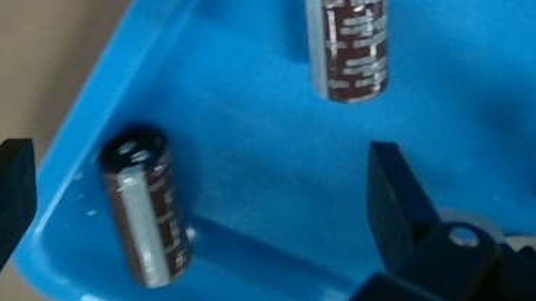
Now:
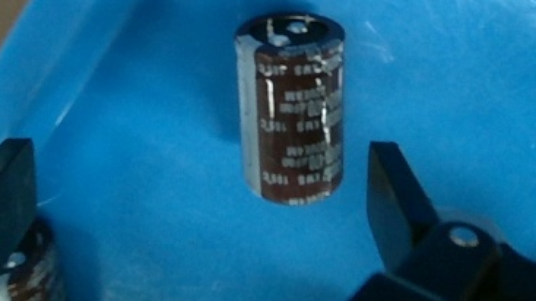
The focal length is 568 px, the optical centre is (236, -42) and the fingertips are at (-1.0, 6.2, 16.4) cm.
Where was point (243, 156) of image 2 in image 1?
[312, 69]
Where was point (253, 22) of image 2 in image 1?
out of view
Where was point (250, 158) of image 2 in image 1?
[318, 70]
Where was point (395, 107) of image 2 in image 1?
[426, 27]
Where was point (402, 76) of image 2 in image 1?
[431, 4]
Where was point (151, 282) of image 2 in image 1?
[240, 174]
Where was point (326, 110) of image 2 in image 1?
[375, 31]
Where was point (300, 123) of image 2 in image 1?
[355, 42]
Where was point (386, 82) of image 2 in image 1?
[418, 7]
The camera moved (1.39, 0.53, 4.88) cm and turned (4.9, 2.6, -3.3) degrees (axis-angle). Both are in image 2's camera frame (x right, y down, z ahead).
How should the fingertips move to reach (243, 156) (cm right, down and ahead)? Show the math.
Same point in image 1: (312, 69)
Lens distortion: small
With the camera's turn undone = (312, 69) rotated by (-4.9, -2.6, 3.3) degrees = (279, 123)
Parallax in x = 279 − 243 = 36 px
Pixels from centre = 279 − 236 = 43 px
Depth = (focal length × move right − pixels from centre × move ahead) / parallax = (568 × 1.39 − 43 × 4.88) / 36 = (789.52 − 209.84) / 36 = 579.68 / 36 = 16.1 cm
Right of the camera = (x − centre x) × depth / focal length = (243 − 236) × 16.1 / 568 = 0.2 cm
Down from the camera = (y − centre y) × depth / focal length = (156 − (-42)) × 16.1 / 568 = 5.6 cm
From the fingertips = (right, down, depth) − fingertips = (0.2, 5.6, 16.1) − (-1.0, 6.2, 16.4) = (1.2, -0.6, -0.3) cm
Between the fingers? yes
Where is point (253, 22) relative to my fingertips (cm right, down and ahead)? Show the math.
Same point in image 1: out of view, so can't triangulate
Depth ≈ 15.9 cm
Right of the camera = (x − centre x) × depth / focal length = (253 − 236) × 15.9 / 568 = 0.5 cm
Down from the camera = (y − centre y) × depth / focal length = (22 − (-42)) × 15.9 / 568 = 1.8 cm
From the fingertips = (right, down, depth) − fingertips = (0.5, 1.8, 15.9) − (-1.0, 6.2, 16.4) = (1.5, -4.4, -0.5) cm
Between the fingers? no
